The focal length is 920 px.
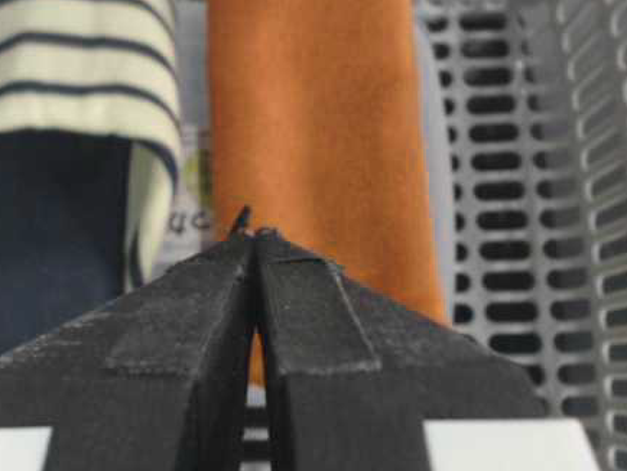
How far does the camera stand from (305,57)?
13.26 inches

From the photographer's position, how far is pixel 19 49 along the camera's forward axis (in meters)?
0.298

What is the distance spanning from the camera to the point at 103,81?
11.92 inches

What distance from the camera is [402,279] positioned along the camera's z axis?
1.047 ft

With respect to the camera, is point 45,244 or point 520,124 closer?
point 45,244

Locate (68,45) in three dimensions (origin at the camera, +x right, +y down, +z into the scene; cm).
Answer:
(-8.2, -6.4, 30.4)

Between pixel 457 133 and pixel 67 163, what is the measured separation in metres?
0.206

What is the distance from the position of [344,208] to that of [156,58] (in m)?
0.085

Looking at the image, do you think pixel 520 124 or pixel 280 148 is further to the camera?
pixel 520 124

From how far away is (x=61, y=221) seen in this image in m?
0.330

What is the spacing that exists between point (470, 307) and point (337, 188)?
141 mm

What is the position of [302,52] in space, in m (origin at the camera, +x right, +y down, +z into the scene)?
(-0.004, -0.067, 0.337)

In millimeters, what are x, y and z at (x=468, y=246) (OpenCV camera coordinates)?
(74, 5, 443)

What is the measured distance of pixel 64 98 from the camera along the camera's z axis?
295mm

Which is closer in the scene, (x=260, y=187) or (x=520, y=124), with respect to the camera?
(x=260, y=187)

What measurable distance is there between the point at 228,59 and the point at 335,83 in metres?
0.041

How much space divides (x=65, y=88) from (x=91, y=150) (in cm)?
4.6

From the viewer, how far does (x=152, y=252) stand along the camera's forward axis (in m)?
0.327

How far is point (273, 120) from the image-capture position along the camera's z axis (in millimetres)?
332

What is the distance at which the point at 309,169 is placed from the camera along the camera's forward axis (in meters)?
0.330

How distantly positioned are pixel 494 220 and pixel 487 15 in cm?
10.6
